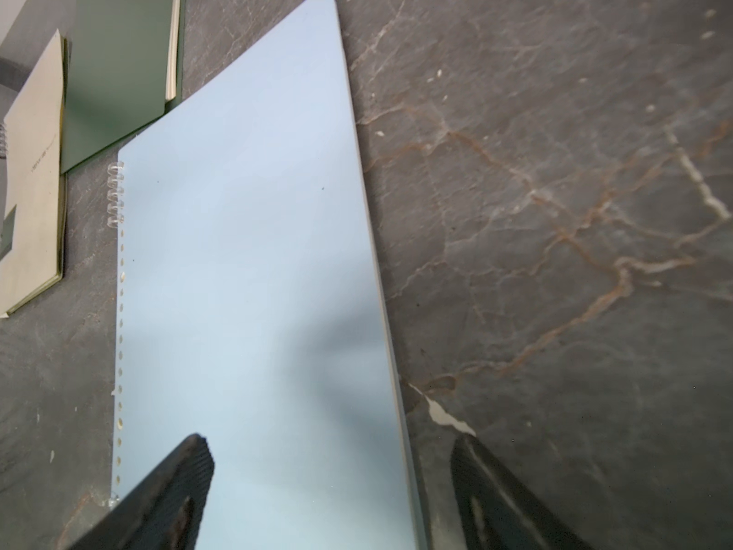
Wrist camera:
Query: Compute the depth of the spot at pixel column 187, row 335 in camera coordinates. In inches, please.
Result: Approximately 6 in.
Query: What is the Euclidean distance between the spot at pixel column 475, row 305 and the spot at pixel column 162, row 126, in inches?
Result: Approximately 9 in.
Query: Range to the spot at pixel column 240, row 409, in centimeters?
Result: Approximately 14 cm.
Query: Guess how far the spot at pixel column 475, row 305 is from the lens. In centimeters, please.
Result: Approximately 10 cm.
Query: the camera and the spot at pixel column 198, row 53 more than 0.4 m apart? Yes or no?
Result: No.
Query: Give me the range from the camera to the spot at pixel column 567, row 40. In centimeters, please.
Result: Approximately 10 cm.
